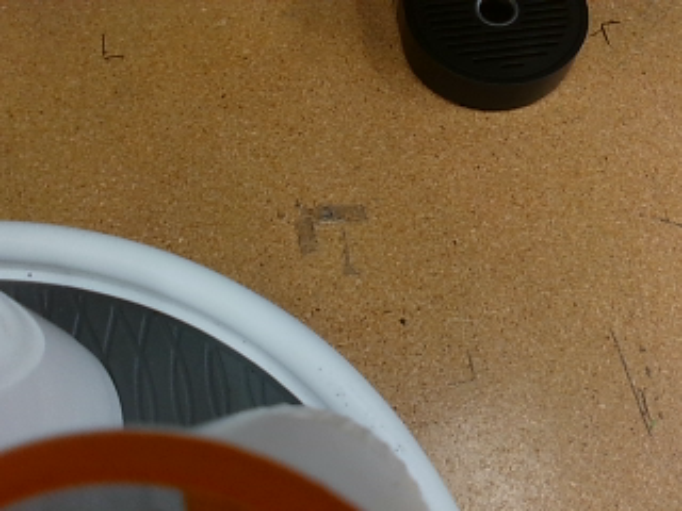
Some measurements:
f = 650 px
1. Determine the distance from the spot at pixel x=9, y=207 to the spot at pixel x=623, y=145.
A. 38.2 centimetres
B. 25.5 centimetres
A
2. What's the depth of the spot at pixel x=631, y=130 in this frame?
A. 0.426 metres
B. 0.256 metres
A
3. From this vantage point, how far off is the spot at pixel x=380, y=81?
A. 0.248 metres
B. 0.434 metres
B
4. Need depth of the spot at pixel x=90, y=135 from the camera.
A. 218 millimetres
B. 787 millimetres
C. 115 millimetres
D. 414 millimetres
D
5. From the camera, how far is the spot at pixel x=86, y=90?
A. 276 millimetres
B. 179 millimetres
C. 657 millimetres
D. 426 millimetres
D
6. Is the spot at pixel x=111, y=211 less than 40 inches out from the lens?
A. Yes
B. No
A
